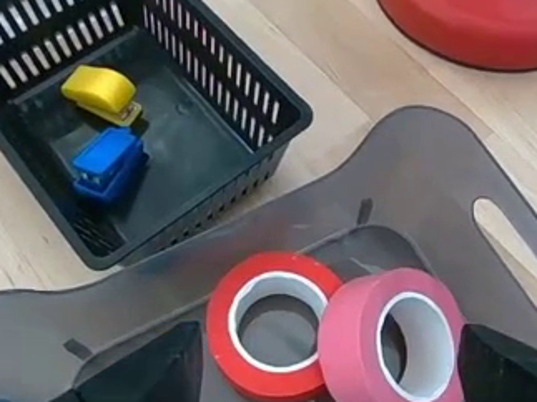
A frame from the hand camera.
### Suppose a tracker confused the two and placed the yellow stapler at the red tape roll's location. In the image, is its error toward the left or right? Format: JSON
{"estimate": "right"}

### Should a gripper that must stay clear of the yellow stapler avoid moving right from the red tape roll, as seen by the camera? Format: JSON
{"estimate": "no"}

